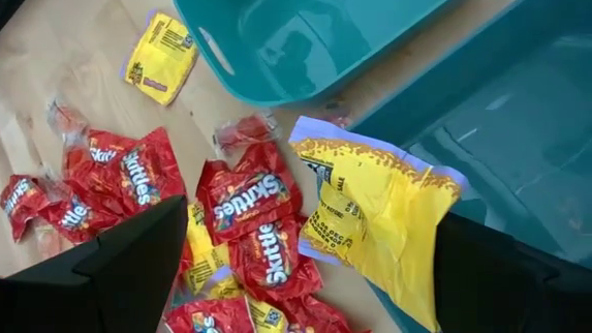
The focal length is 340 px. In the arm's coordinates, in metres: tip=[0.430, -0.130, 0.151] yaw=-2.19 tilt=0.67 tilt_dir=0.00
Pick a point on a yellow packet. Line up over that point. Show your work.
Yellow packet: pixel (375, 224)
Where the gripper would land: (312, 207)
Error right in the picture ≈ 0.025 m
Error up in the picture ≈ -0.006 m
Picture right, in the arm's axes = (cos(yaw), sin(yaw)) = (cos(-2.19), sin(-2.19)) = (-0.580, -0.814)
Picture up, in the arm's axes = (-sin(yaw), cos(yaw)) = (0.814, -0.580)
Move = error right × picture right + error up × picture up = 0.025 × (-0.580, -0.814) + (-0.006) × (0.814, -0.580) = (-0.019, -0.017) m
New position = tip + move = (0.430, -0.130) + (-0.019, -0.017) = (0.411, -0.147) m
Length of the move = √((-0.019)² + (-0.017)²) = 0.025 m
Lined up already (within 0.02 m)? 0.025 ≥ 0.02, so no
